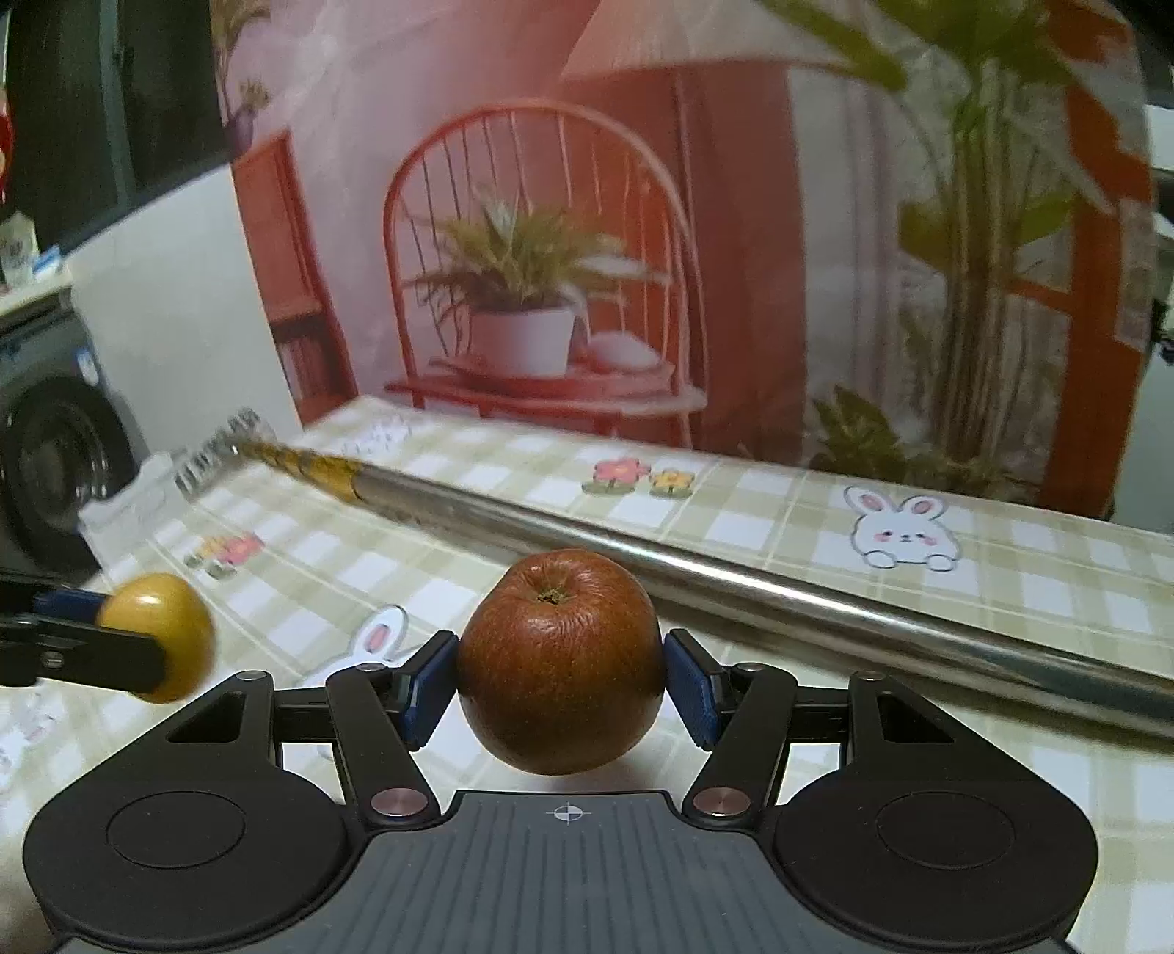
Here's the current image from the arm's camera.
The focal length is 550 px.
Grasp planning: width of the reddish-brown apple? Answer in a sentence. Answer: It's about 0.047 metres across.
